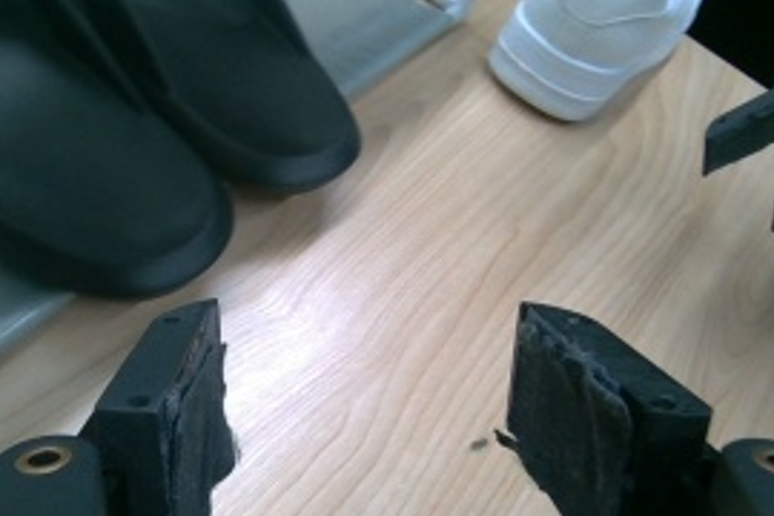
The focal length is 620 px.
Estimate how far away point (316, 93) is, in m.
0.30
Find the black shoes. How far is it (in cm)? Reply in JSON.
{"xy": [87, 127], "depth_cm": 25.0}
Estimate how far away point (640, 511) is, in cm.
7.6
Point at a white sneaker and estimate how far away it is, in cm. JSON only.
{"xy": [586, 47], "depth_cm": 35.8}
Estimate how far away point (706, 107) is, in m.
0.47
